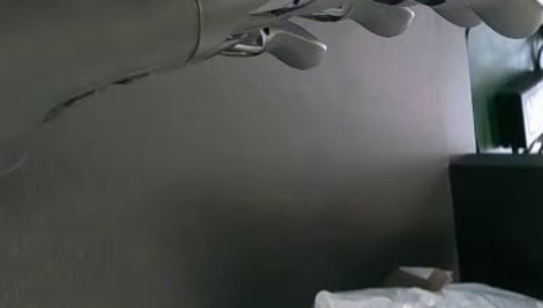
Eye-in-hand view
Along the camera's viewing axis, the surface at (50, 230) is 6 in out.
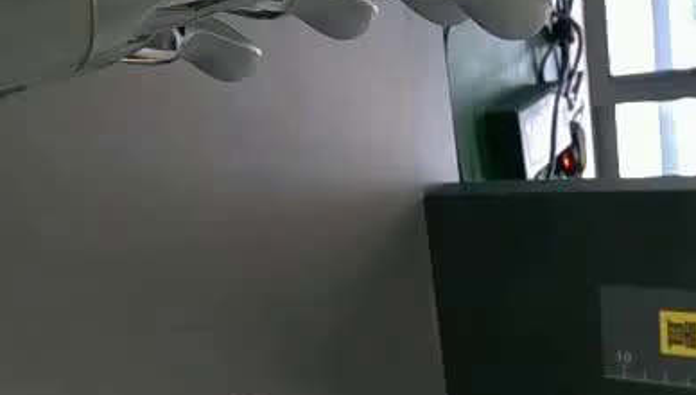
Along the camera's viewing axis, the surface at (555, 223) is 14 in out.
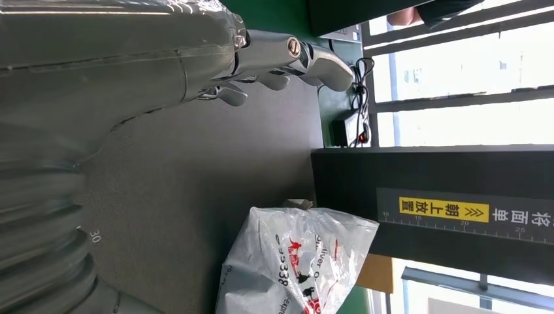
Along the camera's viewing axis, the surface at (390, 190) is 13 in out.
